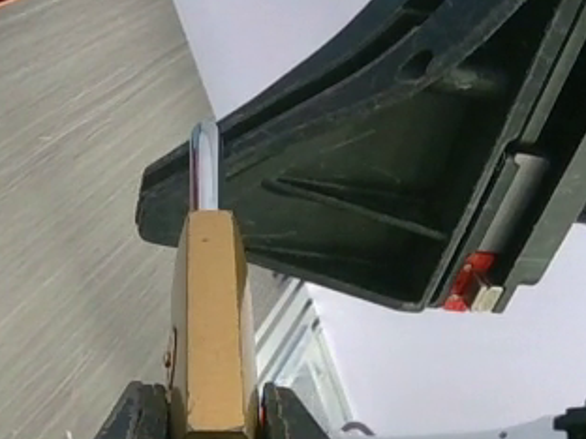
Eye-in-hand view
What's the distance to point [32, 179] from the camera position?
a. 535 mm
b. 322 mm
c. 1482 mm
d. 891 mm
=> a
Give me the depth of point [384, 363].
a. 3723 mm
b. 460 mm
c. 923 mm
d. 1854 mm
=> c
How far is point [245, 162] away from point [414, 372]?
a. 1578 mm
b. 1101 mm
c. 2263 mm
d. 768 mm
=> d
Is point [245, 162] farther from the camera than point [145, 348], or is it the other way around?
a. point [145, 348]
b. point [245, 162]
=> a
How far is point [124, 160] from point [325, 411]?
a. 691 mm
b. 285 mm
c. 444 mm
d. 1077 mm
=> c
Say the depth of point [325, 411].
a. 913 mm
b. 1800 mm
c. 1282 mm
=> a
